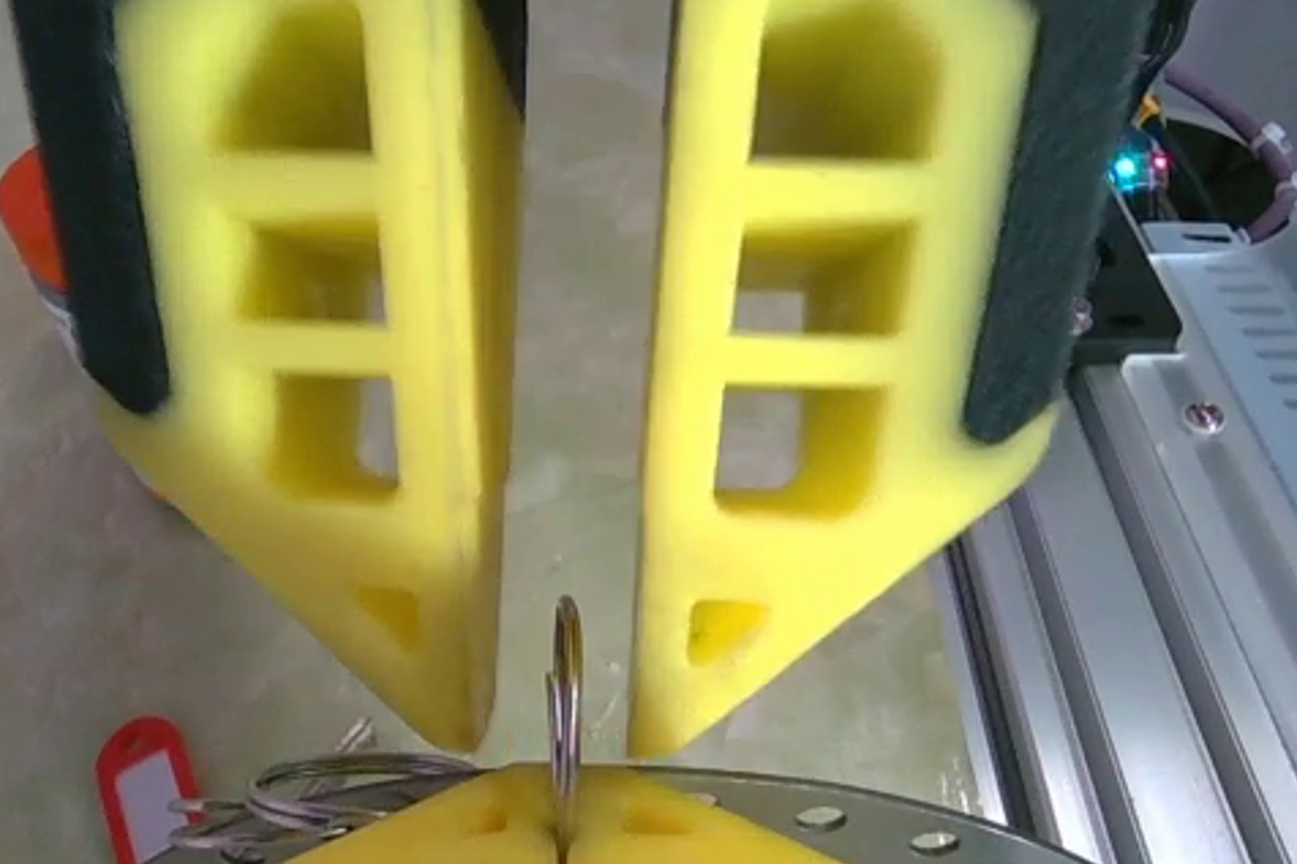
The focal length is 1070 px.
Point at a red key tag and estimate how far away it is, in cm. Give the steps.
Position in the image: (143, 764)
Endpoints: (101, 803), (194, 780)
Size in pixels = √((194 - 101)² + (803 - 780)²) = 96 px
Actual size ≈ 2.4 cm
Depth = focal length × actual size / size in pixels = 1070 × 2.4 / 96 = 26.8 cm
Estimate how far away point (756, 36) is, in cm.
6.2
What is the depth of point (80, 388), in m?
0.373
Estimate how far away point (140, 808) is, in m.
0.261
